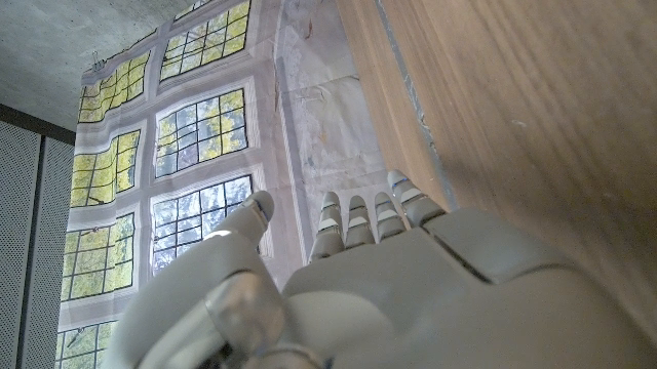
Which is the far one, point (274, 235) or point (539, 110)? point (274, 235)
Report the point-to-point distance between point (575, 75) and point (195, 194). 61.3 centimeters
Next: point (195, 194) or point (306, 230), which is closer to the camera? point (306, 230)
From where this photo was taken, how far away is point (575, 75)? 7.9 centimeters
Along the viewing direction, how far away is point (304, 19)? 61.1 centimeters
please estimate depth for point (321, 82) 56.2 centimeters
